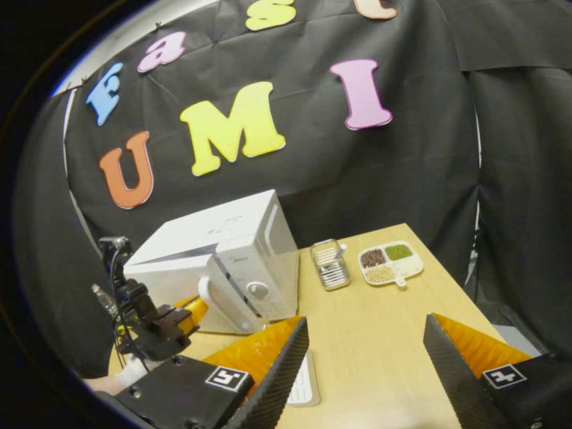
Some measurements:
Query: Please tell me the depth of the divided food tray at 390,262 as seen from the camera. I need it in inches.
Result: 21.4
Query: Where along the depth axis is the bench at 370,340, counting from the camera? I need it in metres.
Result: 0.361
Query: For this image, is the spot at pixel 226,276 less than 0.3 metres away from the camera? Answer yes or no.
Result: No
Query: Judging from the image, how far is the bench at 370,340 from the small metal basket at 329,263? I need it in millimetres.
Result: 234
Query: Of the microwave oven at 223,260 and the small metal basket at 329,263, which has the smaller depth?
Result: microwave oven
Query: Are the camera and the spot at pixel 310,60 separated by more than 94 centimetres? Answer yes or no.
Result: No
